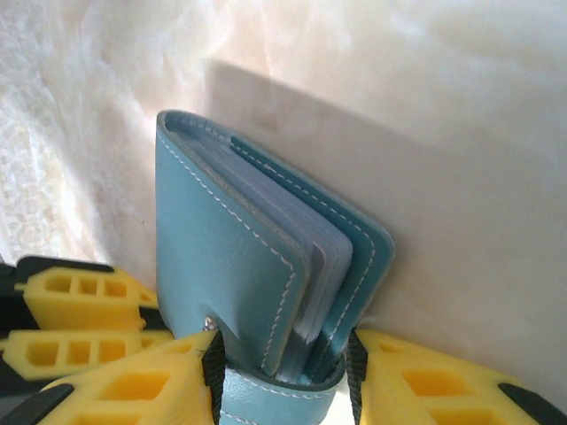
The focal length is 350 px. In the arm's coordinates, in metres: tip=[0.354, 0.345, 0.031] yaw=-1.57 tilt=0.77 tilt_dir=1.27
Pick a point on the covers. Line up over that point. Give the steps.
Covers: pixel (222, 257)
Where the gripper would land: (285, 347)
Gap right in the image ≈ -0.016 m
Gap up in the image ≈ 0.024 m
Image right, in the arm's axes = (cos(yaw), sin(yaw)) = (cos(-1.57), sin(-1.57)) = (0.001, -1.000)
Image up, in the arm's axes = (-sin(yaw), cos(yaw)) = (1.000, 0.001)
Move = gap right × image right + gap up × image up = -0.016 × (0.001, -1.000) + 0.024 × (1.000, 0.001) = (0.024, 0.016) m
Target = tip + move = (0.354, 0.345) + (0.024, 0.016) = (0.378, 0.361) m
Length of the move = √(0.024² + 0.016²) = 0.029 m
Lined up already (within 0.02 m)? 0.029 ≥ 0.02, so no
